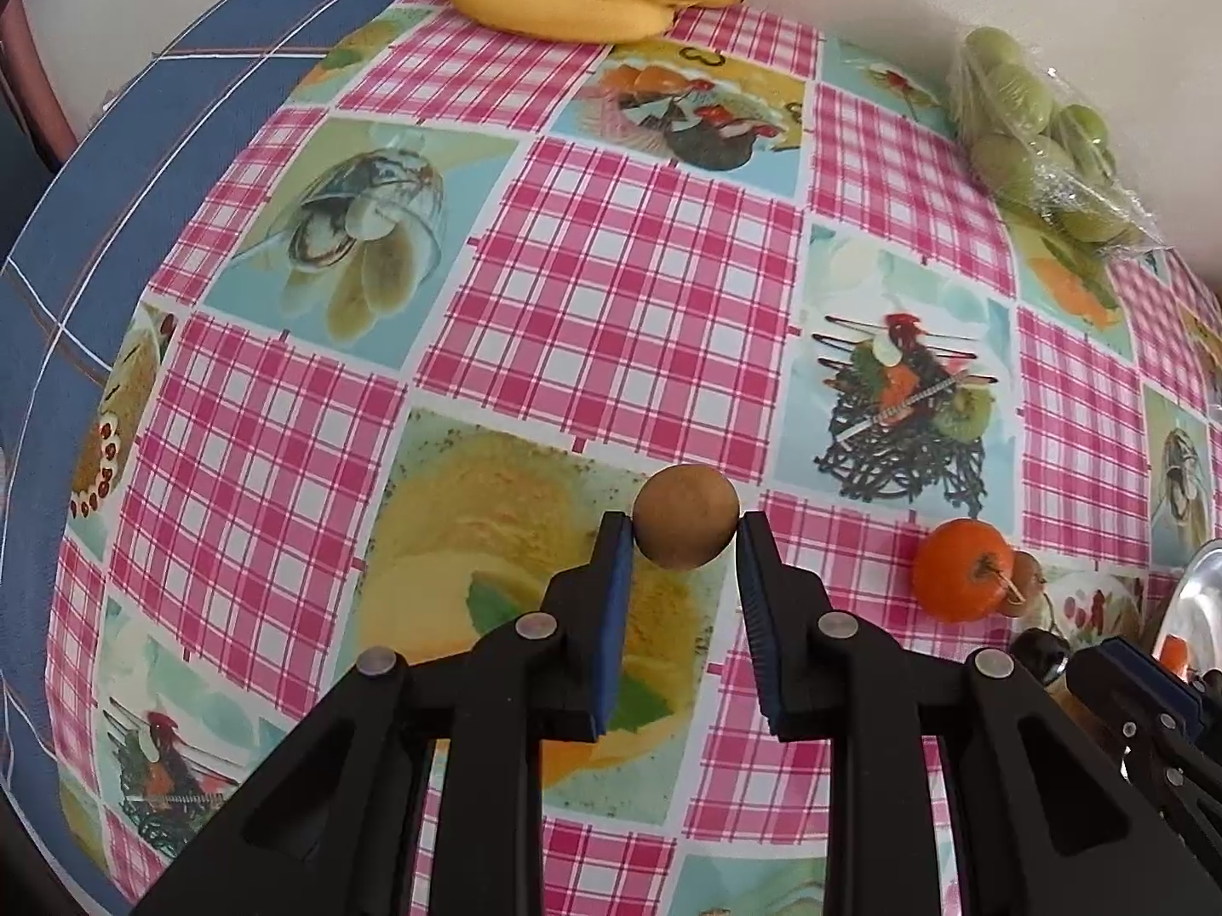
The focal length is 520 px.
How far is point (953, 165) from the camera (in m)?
0.270
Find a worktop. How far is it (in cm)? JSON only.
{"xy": [631, 287], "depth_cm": 19.1}
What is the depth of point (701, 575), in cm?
15.9
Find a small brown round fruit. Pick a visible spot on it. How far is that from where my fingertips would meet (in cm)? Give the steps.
Where the fingertips would meet: pixel (678, 530), depth ≈ 13.1 cm
Small brown round fruit: pixel (686, 517), depth ≈ 11.9 cm
Forward = object depth - fingertip depth = 11.9 - 13.1 = -1.2 cm
Right of the fingertips ≈ 0.2 cm
Down from the fingertips ≈ -0.6 cm
Total distance = √(forward² + right² + down²) = √((-1.2)² + 0.2² + (-0.6)²) = 1.4 cm
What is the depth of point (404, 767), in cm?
5.0
